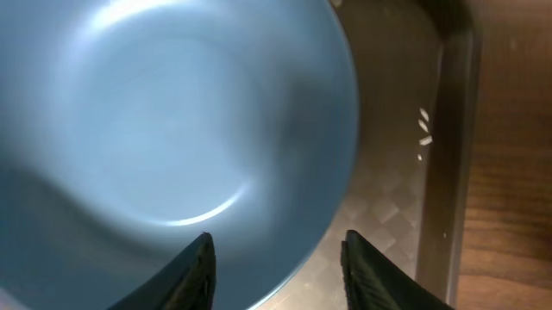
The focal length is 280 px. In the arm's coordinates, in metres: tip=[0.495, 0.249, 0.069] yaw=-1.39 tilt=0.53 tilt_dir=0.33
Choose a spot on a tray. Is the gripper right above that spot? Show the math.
Tray: pixel (412, 37)
Spot straight below the gripper: (279, 235)
Error right in the image ~ 0.076 m
Error up in the image ~ 0.111 m
Image right, in the arm's axes = (cos(yaw), sin(yaw)) = (cos(-1.39), sin(-1.39)) = (0.180, -0.984)
Image up, in the arm's axes = (-sin(yaw), cos(yaw)) = (0.984, 0.180)
Move = error right * image right + error up * image up = 0.076 * (0.180, -0.984) + 0.111 * (0.984, 0.180) = (0.123, -0.055) m
New position = tip + move = (0.495, 0.249) + (0.123, -0.055) = (0.618, 0.194) m
Distance to move = sqrt(0.123**2 + (-0.055)**2) = 0.135 m
Lined up (within 0.02 m)? 0.135 >= 0.02, so no
